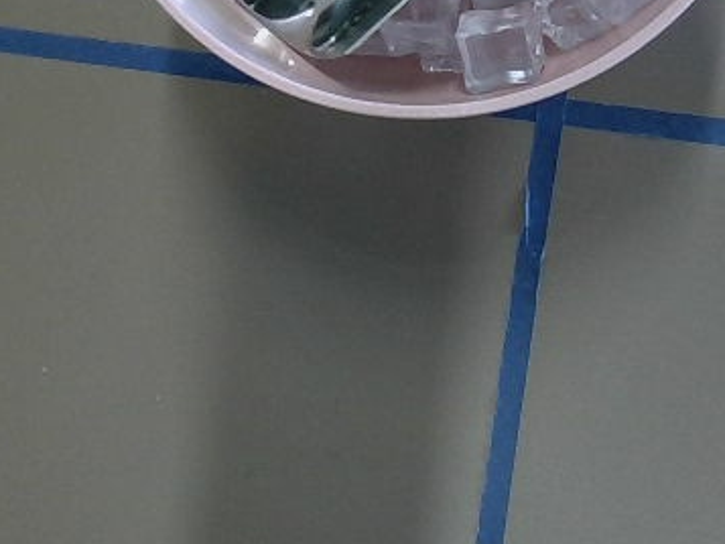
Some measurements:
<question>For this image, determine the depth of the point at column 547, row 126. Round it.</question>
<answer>About 34 cm.</answer>
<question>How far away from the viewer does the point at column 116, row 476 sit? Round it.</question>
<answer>Approximately 38 cm.</answer>
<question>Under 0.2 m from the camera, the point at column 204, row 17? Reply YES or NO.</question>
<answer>NO</answer>
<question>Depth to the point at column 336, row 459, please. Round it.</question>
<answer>About 37 cm from the camera.</answer>
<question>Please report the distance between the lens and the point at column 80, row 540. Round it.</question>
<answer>39 cm or so.</answer>
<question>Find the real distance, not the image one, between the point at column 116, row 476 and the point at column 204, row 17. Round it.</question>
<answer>Somewhere around 19 cm.</answer>
